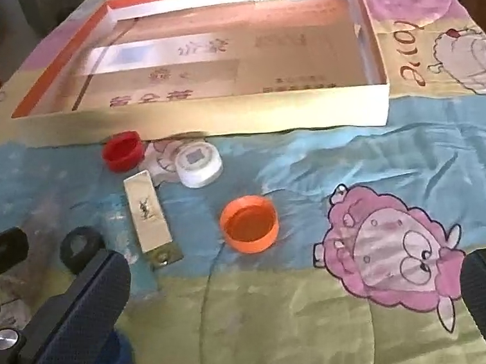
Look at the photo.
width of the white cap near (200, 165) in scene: 2.8 centimetres.
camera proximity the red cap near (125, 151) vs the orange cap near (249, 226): The orange cap.
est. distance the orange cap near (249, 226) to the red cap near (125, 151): 11.7 centimetres.
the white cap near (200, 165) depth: 23.7 centimetres.
